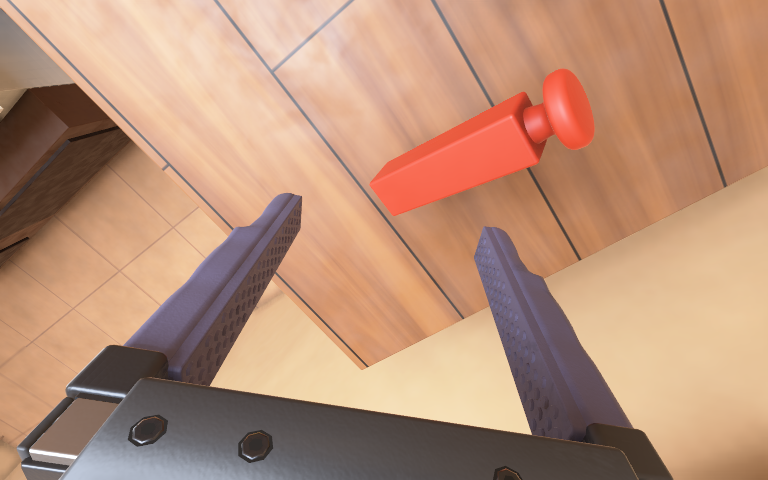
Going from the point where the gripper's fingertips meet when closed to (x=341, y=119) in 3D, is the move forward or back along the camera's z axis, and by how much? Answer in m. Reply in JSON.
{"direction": "forward", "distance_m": 0.119}

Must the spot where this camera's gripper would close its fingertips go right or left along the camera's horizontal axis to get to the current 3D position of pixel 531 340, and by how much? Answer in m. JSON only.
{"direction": "right", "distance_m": 0.037}

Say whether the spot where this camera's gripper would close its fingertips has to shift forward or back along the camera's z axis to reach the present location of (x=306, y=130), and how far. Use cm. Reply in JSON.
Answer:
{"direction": "forward", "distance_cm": 12.5}

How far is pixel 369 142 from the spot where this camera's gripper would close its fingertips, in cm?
14.6

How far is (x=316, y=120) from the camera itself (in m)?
0.29

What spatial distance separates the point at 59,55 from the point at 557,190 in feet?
1.30

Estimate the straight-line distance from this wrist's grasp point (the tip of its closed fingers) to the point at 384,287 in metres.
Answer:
0.20

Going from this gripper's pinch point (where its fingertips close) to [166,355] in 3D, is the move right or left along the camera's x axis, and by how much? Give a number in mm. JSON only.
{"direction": "left", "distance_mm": 47}

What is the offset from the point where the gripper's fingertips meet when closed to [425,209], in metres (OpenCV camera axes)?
(0.033, -0.020, 0.150)

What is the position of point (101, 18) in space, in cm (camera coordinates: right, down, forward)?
(-20.1, -15.7, 26.4)

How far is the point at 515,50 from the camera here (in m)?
0.26

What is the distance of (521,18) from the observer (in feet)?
0.82

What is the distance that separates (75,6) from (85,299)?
58.81 inches

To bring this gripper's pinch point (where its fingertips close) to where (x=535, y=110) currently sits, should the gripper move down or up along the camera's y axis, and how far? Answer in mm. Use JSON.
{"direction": "up", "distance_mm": 53}

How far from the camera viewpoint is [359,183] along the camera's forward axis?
12.23 inches

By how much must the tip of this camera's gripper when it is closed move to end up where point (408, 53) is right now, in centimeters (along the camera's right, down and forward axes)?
(1.4, -12.7, 9.6)

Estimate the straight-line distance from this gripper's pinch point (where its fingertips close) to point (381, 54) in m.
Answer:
0.16

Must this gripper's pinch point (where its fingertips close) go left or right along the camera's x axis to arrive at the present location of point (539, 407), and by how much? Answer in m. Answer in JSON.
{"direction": "right", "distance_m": 0.035}

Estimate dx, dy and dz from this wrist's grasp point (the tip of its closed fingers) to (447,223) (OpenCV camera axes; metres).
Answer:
(0.052, -0.009, 0.155)

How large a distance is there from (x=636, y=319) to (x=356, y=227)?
34.3 centimetres
